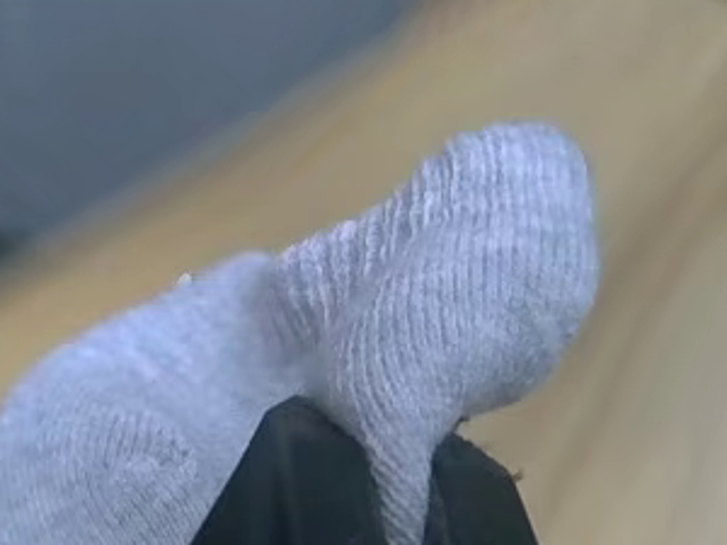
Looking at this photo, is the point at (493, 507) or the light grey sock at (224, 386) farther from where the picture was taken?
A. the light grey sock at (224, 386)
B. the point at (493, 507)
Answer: A.
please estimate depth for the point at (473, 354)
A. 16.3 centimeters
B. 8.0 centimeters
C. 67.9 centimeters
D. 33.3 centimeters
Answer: B.
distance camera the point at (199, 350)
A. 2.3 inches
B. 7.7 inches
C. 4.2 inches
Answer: C.
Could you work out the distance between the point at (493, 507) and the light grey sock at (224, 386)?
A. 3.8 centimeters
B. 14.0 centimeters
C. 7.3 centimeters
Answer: A.
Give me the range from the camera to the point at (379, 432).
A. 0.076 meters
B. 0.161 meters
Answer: A.
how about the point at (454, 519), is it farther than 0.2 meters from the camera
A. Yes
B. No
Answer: B.
